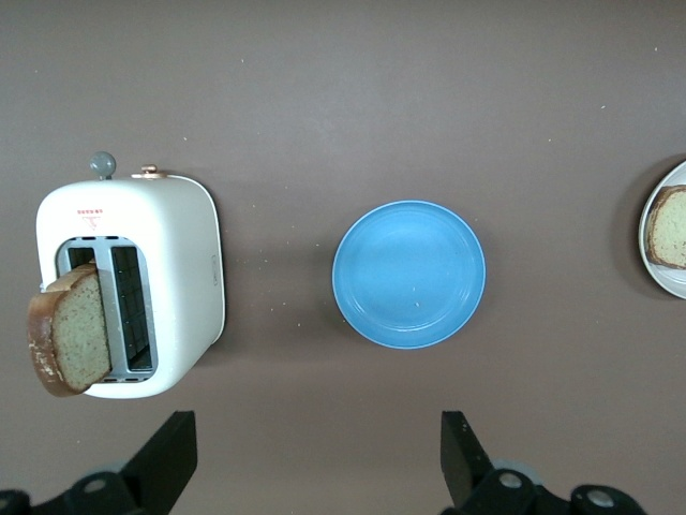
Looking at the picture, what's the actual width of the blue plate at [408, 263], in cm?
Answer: Probably around 19.8 cm.
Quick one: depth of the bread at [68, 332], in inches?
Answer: 14.1 in or so.
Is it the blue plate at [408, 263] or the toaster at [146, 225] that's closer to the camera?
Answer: The toaster is closest.
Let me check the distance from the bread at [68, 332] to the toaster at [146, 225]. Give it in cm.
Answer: The distance is about 11.4 cm.
